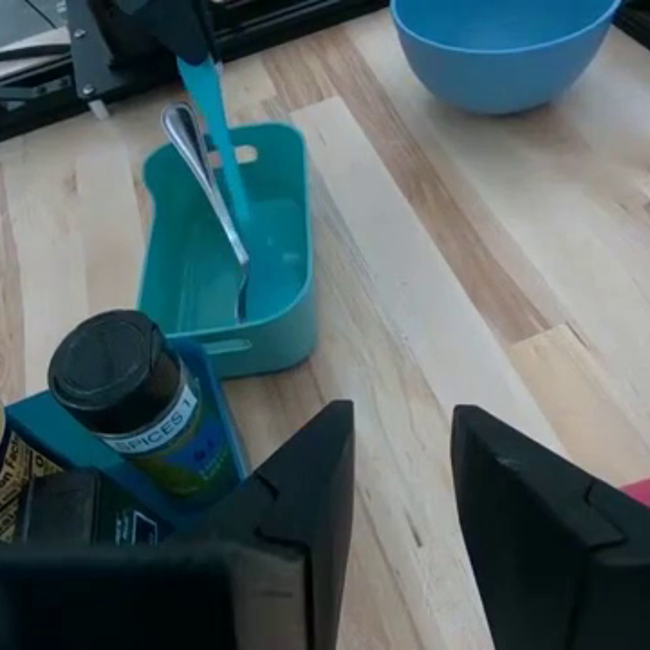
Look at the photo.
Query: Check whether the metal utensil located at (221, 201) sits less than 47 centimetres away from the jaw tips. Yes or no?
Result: Yes
